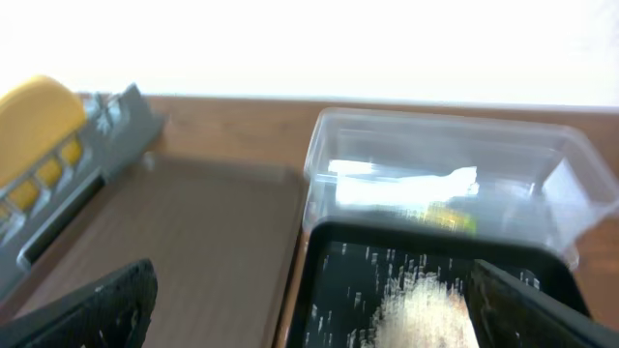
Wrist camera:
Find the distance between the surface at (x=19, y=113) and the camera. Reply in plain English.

The estimated depth of the surface at (x=19, y=113) from the camera is 341 mm.

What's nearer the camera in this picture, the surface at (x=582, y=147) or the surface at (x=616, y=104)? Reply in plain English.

Between the surface at (x=582, y=147) and the surface at (x=616, y=104), the one that comes first in depth is the surface at (x=582, y=147).

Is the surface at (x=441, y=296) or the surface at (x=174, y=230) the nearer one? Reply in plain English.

Between the surface at (x=441, y=296) and the surface at (x=174, y=230), the lens is nearest to the surface at (x=441, y=296).

